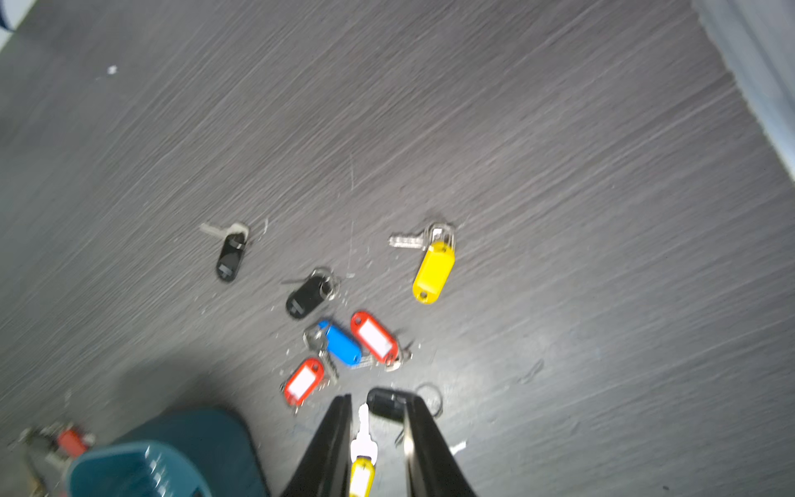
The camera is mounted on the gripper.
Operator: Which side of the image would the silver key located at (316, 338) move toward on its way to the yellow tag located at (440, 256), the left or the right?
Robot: right
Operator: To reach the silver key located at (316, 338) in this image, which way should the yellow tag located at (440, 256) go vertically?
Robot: down
